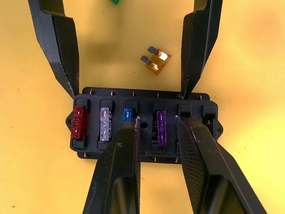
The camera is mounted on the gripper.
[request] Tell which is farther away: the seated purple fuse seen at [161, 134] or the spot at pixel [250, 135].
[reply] The spot at pixel [250, 135] is more distant.
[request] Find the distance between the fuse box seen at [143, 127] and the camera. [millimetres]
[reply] That's 108mm.
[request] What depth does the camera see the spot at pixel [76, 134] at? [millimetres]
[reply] Approximately 101mm.
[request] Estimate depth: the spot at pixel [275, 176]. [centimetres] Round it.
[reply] 13cm, roughly.
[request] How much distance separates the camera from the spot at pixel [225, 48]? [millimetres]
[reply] Somewhere near 135mm.
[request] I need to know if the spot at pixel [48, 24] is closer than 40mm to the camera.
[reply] nope
